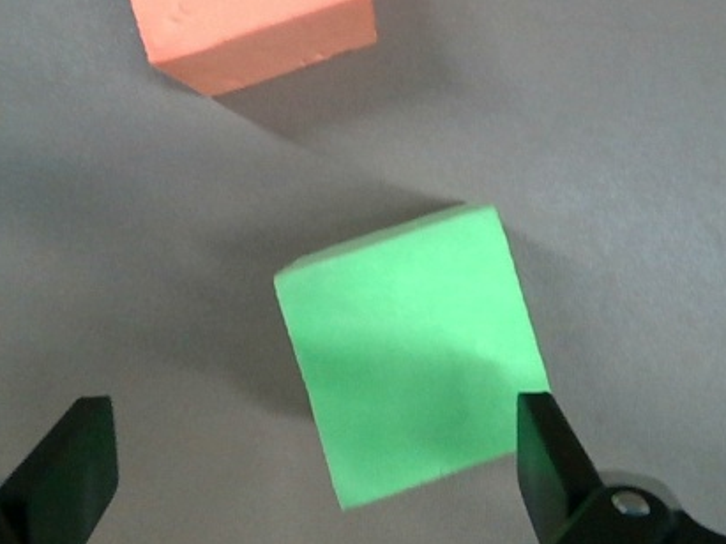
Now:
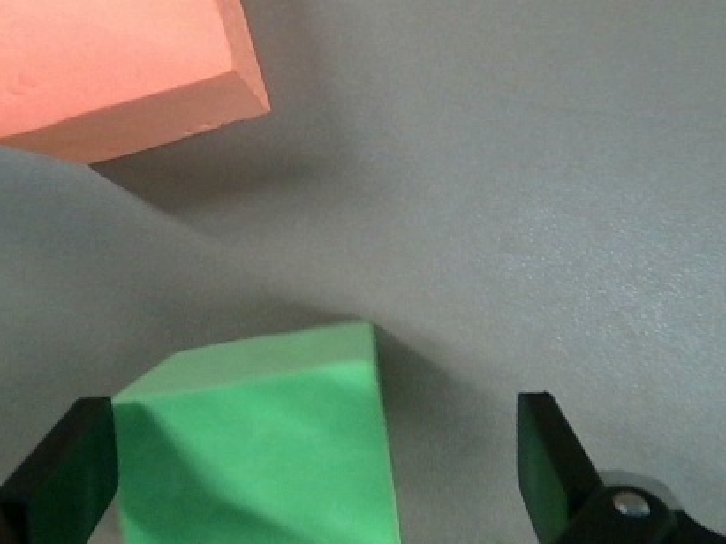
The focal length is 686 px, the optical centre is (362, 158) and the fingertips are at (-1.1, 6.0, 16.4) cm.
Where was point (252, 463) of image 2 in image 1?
[406, 309]
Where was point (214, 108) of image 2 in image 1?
[334, 36]
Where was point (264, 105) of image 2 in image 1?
[373, 34]
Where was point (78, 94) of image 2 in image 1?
[231, 19]
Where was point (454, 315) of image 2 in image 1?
[552, 219]
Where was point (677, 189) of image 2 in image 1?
out of view
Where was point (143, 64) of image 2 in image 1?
out of view
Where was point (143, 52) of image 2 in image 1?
out of view
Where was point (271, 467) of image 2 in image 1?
[425, 310]
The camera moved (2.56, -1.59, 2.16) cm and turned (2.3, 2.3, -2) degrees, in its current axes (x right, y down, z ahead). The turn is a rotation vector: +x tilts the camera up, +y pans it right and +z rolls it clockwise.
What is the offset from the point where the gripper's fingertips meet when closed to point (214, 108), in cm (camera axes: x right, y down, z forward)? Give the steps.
Same point in image 1: (334, 36)
Lens distortion: small
Without the rotation = (334, 36) rotated by (-2.3, -2.3, 2) degrees = (310, 63)
Shift in x = 310 - 214 = 96 px
Pixels from centre = 310 - 362 = -52 px
Depth = (focal length * move right - pixels from centre * move ahead) / shift = (686 * 2.56 - (-52) * 2.16) / 96 = (1756.16 - (-112.32)) / 96 = 1868.48 / 96 = 19.5 cm
Right of the camera = (x - centre x) * depth / focal length = (214 - 362) * 19.5 / 686 = -4.2 cm
Down from the camera = (y - centre y) * depth / focal length = (108 - 158) * 19.5 / 686 = -1.4 cm
From the fingertips = (right, down, depth) - fingertips = (-4.2, -1.4, 19.5) - (-1.1, 6.0, 16.4) = (-3.1, -7.4, 3.1) cm
If I closed now, would that point be between the fingertips? no
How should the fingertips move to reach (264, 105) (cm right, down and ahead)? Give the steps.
Same point in image 1: (373, 34)
Lens distortion: small
Without the rotation = (373, 34) rotated by (-2.3, -2.3, 2) degrees = (349, 62)
Shift in x = 349 - 264 = 85 px
Pixels from centre = 349 - 362 = -13 px
Depth = (focal length * move right - pixels from centre * move ahead) / shift = (686 * 2.56 - (-13) * 2.16) / 85 = (1756.16 - (-28.08)) / 85 = 1784.24 / 85 = 21.0 cm
Right of the camera = (x - centre x) * depth / focal length = (264 - 362) * 21.0 / 686 = -3.0 cm
Down from the camera = (y - centre y) * depth / focal length = (105 - 158) * 21.0 / 686 = -1.6 cm
From the fingertips = (right, down, depth) - fingertips = (-3.0, -1.6, 21.0) - (-1.1, 6.0, 16.4) = (-1.9, -7.6, 4.6) cm
If I closed now, would that point be between the fingertips? no
